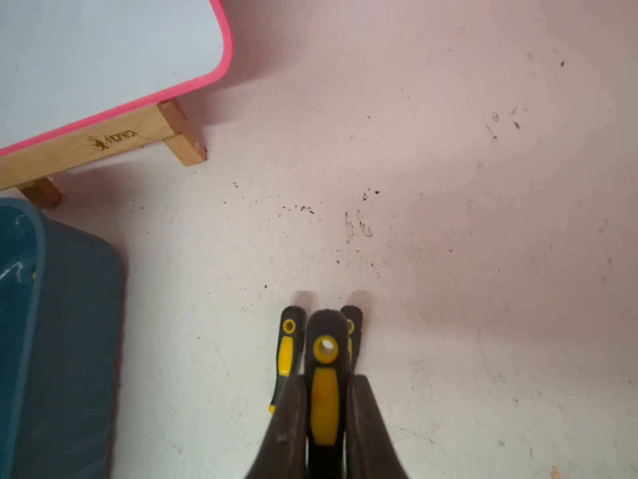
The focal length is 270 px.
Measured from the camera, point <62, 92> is eight inches away.
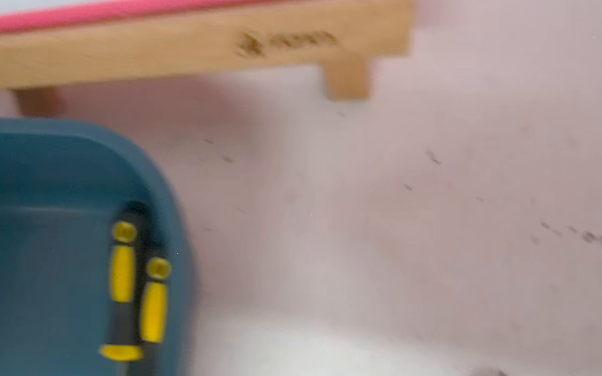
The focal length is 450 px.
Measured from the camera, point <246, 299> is eight inches away.
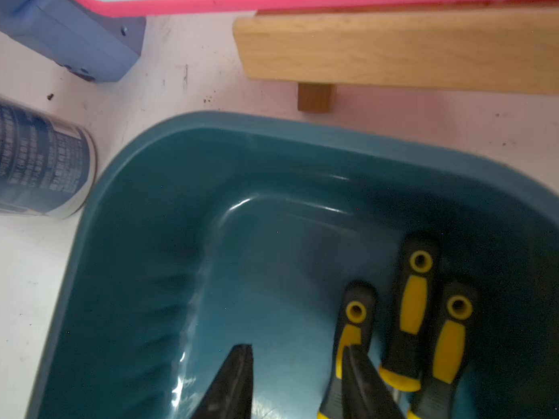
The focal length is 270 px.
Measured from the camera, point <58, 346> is five inches away.
